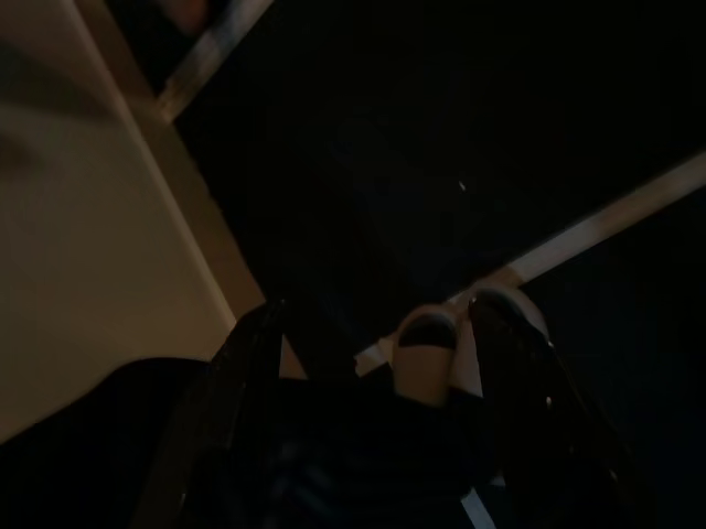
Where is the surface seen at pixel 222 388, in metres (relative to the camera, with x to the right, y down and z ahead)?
(-0.024, 0.022, 0.077)

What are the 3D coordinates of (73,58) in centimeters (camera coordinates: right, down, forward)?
(-52.0, -37.5, 79.7)

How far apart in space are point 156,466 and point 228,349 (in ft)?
0.081

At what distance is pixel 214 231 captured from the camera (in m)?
0.784

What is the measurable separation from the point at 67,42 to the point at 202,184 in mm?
358

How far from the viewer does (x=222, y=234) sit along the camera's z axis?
0.795 metres

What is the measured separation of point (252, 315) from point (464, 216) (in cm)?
53.2

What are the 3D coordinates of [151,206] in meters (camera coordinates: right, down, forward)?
(-0.343, -0.096, 0.731)

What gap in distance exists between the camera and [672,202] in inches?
19.18

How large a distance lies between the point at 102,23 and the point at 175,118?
0.249 m

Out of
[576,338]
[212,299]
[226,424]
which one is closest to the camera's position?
[226,424]

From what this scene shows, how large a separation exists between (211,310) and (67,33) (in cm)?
60.8

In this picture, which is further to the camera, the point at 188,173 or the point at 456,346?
the point at 188,173

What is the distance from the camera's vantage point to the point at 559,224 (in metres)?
0.543

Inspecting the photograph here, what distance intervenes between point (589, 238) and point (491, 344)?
0.504 metres

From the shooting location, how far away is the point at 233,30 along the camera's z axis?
77.1 centimetres

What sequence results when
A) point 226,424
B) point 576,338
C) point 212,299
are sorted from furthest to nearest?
point 212,299, point 576,338, point 226,424

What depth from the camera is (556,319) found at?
55.0cm

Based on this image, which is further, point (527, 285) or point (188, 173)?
point (188, 173)

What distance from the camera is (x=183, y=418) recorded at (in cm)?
7.2

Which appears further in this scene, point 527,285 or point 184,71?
point 184,71

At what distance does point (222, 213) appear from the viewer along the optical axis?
32.02 inches

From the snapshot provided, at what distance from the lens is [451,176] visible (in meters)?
0.602
